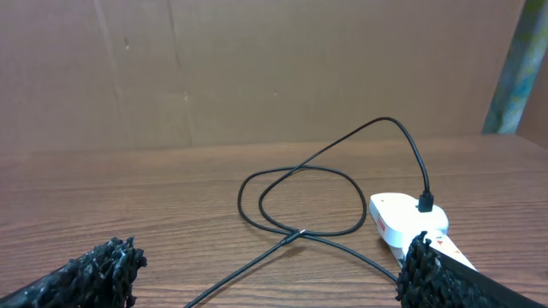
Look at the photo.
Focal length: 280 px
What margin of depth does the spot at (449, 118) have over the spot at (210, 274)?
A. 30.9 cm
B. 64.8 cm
A.
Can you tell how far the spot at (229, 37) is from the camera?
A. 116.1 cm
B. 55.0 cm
B.
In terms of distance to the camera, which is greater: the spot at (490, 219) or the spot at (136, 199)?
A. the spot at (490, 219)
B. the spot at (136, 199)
B.
